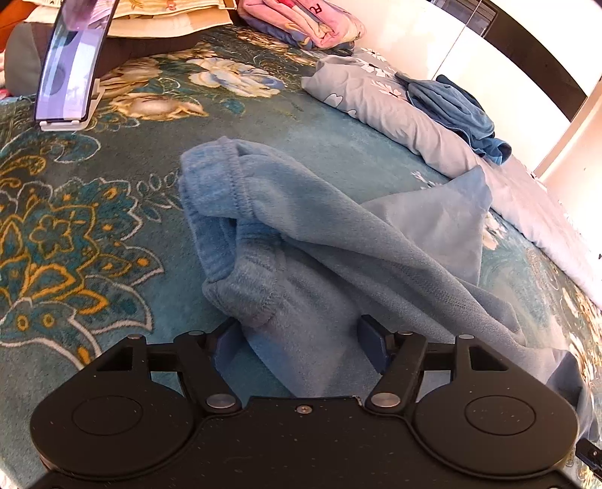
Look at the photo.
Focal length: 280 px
The surface at <386, 202> lies at roughly 0.302 m from the camera.
The depth of the surface at <376, 78> is 0.624 m.
Between the surface at <276, 376> and the surface at <178, 60>, the object deeper in the scene is the surface at <178, 60>.
The z-distance from the camera to the surface at <283, 138> is 0.336 m.
The segment joining the surface at <376, 78> and the surface at <386, 202> has a length of 0.524 m.
The distance from the camera to the surface at <351, 249> is 0.134 m.
The surface at <123, 122> appears at a camera distance of 0.246 m.
